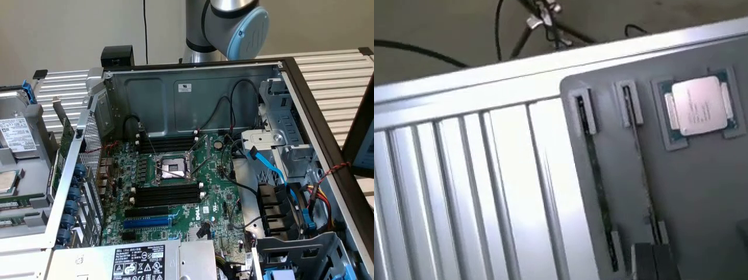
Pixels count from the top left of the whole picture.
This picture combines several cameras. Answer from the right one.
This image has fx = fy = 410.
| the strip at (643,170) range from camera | 320 mm |
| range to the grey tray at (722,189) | 318 mm |
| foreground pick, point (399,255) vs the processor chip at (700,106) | the processor chip at (700,106) |
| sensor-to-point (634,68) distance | 320 mm |
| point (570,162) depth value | 340 mm |
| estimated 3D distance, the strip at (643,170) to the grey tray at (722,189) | 66 mm |
